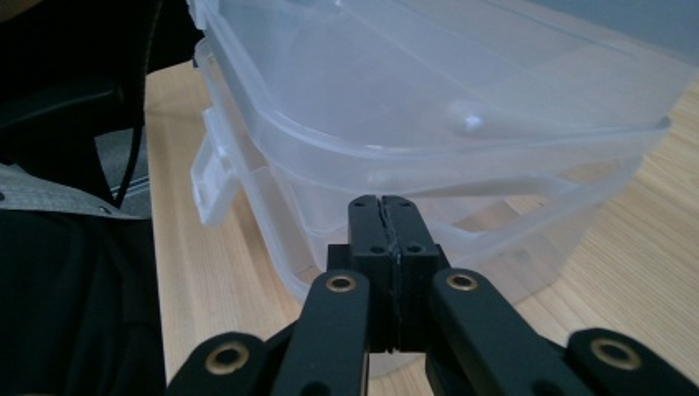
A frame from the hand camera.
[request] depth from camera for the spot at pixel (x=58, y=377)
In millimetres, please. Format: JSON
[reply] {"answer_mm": 237}
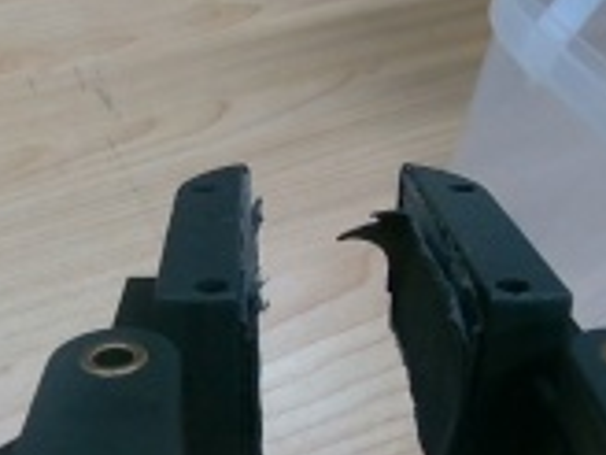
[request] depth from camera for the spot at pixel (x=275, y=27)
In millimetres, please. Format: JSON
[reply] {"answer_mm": 391}
